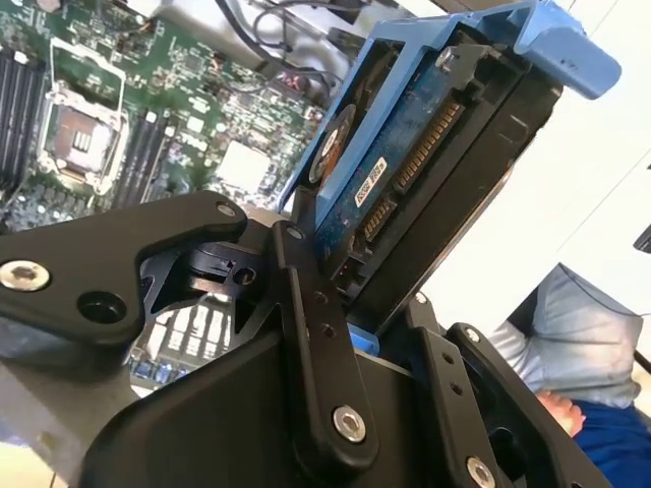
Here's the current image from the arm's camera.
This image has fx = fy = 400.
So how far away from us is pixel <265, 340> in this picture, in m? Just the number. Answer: 0.083
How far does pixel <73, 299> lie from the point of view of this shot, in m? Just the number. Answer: 0.065
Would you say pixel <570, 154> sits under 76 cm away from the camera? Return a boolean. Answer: True
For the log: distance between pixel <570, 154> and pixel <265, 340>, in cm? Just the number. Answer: 52.7
